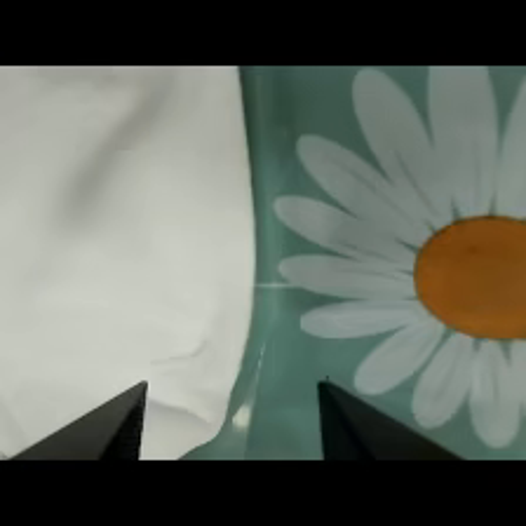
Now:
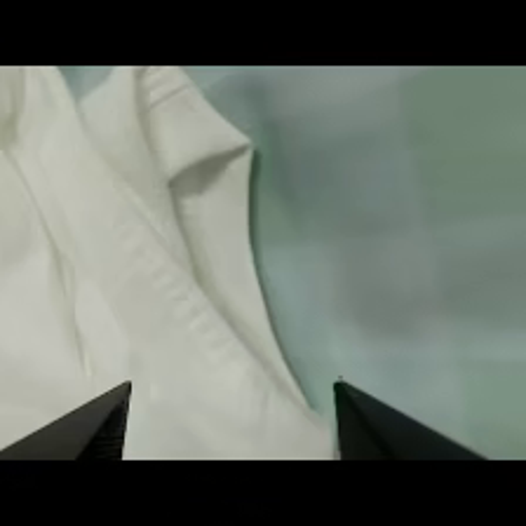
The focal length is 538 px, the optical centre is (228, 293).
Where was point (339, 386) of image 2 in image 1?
on the gripper
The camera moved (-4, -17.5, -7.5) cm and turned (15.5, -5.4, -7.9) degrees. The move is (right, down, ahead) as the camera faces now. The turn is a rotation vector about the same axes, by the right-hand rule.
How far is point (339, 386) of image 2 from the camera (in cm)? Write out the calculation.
Same point in image 1: it moves with the camera, so can't triangulate
Depth by eye ≈ 19.2 cm
